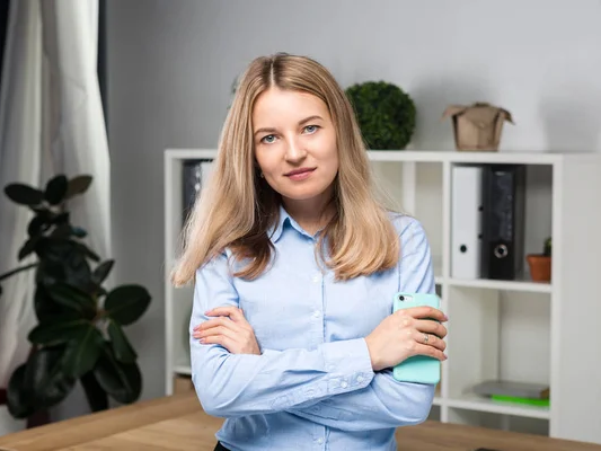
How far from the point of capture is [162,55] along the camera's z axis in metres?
4.29

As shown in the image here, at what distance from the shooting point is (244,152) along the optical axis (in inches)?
67.9

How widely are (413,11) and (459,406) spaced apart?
4.58ft

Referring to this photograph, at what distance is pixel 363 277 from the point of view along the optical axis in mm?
1738

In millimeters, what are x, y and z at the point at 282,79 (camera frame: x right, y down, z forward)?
(-30, -239, 1701)

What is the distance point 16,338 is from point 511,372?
1936 millimetres

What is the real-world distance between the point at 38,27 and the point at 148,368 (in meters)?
1.48

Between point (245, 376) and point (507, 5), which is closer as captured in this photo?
point (245, 376)

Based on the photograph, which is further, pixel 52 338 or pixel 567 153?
pixel 52 338

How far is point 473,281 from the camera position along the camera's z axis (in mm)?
3316

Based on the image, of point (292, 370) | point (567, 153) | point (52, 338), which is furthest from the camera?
point (52, 338)

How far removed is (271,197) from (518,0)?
1.97 meters

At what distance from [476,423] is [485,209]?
75cm

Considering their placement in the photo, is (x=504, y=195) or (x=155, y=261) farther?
(x=155, y=261)

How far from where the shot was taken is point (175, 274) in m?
1.85

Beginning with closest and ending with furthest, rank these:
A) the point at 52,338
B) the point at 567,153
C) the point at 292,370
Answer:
the point at 292,370
the point at 567,153
the point at 52,338

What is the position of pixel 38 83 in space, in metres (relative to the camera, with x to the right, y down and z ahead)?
(-1.05, -0.57, 4.17)

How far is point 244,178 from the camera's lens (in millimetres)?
1745

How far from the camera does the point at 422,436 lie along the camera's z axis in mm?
2598

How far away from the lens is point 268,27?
401 centimetres

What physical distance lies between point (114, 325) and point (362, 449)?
2.26 metres

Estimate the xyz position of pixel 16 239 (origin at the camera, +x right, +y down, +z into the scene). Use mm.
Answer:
(-1147, 57, 4185)

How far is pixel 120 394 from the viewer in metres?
3.84
